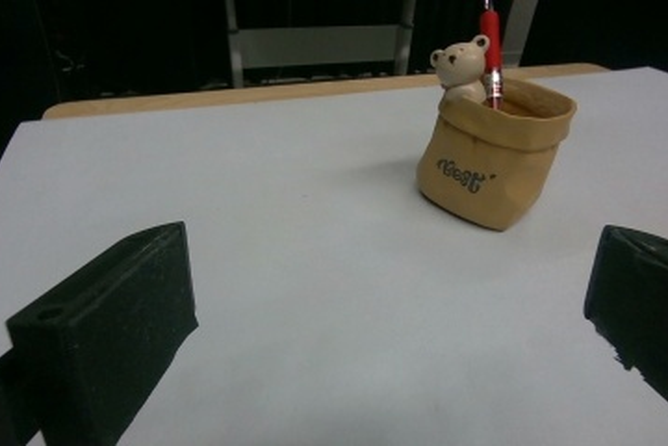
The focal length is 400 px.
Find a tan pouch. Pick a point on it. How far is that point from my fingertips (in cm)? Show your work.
Where the fingertips would meet: at (385, 250), depth ≈ 11.4 cm
Tan pouch: at (483, 170), depth ≈ 24.0 cm
Forward = object depth − fingertip depth = 24.0 − 11.4 = 12.6 cm
Right of the fingertips ≈ 6.9 cm
Down from the fingertips ≈ -3.9 cm
Total distance = √(forward² + right² + down²) = √(12.6² + 6.9² + (-3.9)²) = 14.9 cm
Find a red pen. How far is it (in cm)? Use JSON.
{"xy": [488, 21], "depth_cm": 25.6}
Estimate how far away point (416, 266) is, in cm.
23.4
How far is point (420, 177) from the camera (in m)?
0.28
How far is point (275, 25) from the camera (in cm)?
178.5
